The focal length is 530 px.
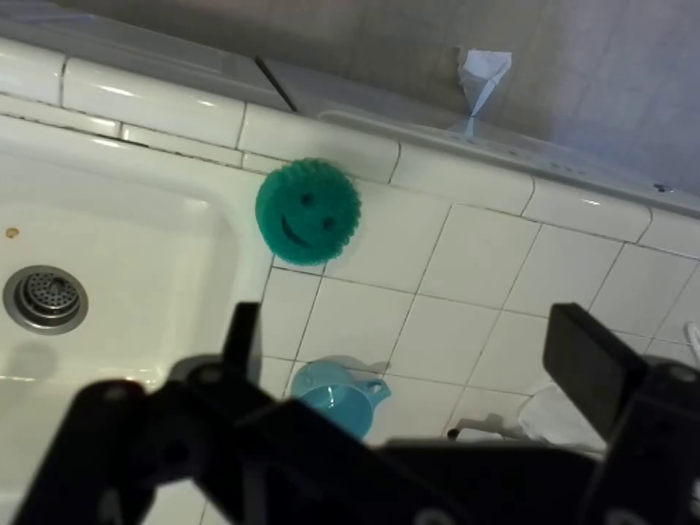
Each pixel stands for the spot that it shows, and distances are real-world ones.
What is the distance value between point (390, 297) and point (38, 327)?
511 mm

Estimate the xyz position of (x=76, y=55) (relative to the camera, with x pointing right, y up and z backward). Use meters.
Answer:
(-0.237, 0.181, -0.448)

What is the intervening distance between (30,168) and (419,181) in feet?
1.563

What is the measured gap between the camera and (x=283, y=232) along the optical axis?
0.504 metres

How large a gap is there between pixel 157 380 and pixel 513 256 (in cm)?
54.9

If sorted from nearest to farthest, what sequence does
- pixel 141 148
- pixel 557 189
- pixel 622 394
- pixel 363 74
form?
pixel 622 394 → pixel 141 148 → pixel 557 189 → pixel 363 74

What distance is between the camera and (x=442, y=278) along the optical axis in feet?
2.017

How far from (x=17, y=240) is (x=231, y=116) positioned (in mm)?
396

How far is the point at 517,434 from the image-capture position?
0.735 metres

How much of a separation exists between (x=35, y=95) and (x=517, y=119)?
1.250 metres

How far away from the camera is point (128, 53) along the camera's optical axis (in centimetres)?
51.7

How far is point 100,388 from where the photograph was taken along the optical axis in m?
0.103

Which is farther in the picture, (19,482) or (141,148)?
(19,482)

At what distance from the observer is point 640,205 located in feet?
2.138

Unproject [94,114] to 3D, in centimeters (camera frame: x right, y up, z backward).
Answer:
(-22.4, 13.1, -45.4)

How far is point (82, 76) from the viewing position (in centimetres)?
43.9

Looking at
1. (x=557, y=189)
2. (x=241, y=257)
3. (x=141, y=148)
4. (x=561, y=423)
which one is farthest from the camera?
(x=561, y=423)

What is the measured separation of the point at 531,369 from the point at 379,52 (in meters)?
0.785

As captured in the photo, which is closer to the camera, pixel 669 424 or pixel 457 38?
pixel 669 424

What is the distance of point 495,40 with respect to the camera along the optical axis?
1.275 m

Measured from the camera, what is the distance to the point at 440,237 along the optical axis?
594 millimetres

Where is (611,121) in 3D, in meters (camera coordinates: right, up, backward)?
(0.696, 0.379, -1.499)
